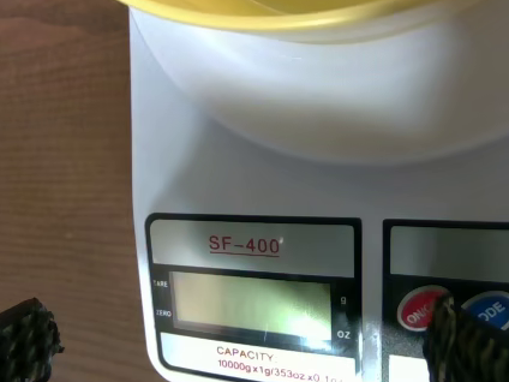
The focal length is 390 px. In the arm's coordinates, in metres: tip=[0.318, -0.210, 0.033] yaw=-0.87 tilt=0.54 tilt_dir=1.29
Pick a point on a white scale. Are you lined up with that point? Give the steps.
White scale: pixel (281, 234)
Where the gripper would land: (264, 302)
Error right in the image ≈ 0.006 m
Error up in the image ≈ 0.021 m
Image right, in the arm's axes = (cos(yaw), sin(yaw)) = (cos(-0.87), sin(-0.87)) = (0.645, -0.764)
Image up, in the arm's axes = (-sin(yaw), cos(yaw)) = (0.764, 0.645)
Move = error right × image right + error up × image up = 0.006 × (0.645, -0.764) + 0.021 × (0.764, 0.645) = (0.020, 0.009) m
New position = tip + move = (0.318, -0.210) + (0.020, 0.009) = (0.338, -0.201) m
Distance to move = √(0.020² + 0.009²) = 0.022 m
Lined up (within 0.02 m)? 0.022 ≥ 0.02, so no
